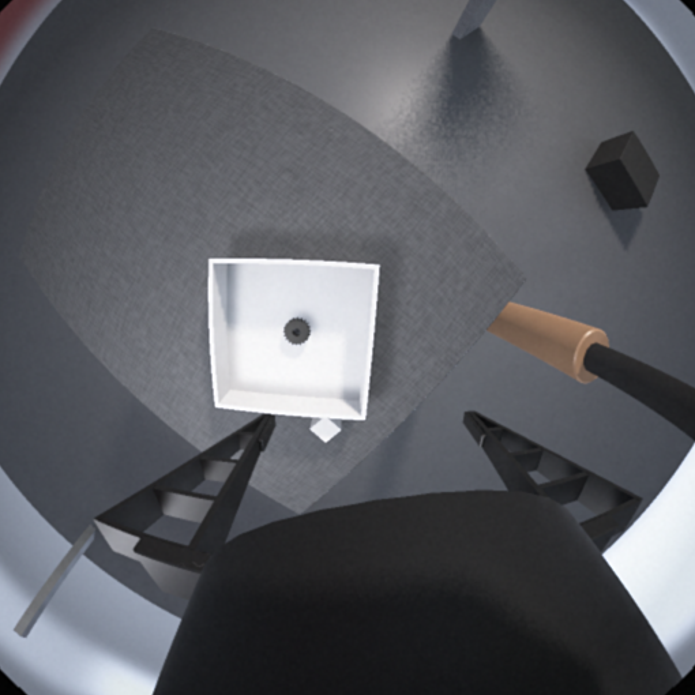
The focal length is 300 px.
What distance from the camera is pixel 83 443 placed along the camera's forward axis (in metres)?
1.491

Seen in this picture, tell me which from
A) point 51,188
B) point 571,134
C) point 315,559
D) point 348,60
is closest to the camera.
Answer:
point 315,559

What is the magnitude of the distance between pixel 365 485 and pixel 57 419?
7.606 feet

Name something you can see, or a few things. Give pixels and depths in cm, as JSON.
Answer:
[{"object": "block", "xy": [326, 427], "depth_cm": 36.3}, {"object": "gear", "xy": [293, 335], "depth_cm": 34.4}, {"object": "tray", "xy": [263, 348], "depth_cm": 36.0}]

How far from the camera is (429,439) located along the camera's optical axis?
1.446 metres

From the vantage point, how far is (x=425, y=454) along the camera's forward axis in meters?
1.473

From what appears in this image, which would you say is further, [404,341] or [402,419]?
[402,419]

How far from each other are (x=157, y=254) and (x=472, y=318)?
42.4 cm

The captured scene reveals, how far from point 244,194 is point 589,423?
7.211ft

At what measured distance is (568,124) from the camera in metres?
0.974

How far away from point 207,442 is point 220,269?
26.1 centimetres

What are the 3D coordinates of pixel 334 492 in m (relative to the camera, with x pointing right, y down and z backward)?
(-0.072, 0.820, -1.538)

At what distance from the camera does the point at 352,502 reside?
1561 mm

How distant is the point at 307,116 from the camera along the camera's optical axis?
0.930ft

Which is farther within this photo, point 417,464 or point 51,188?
point 417,464

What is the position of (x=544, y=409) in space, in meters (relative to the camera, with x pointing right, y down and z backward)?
(1.131, 0.362, -1.421)

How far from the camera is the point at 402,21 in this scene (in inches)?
32.84

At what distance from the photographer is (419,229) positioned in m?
0.325
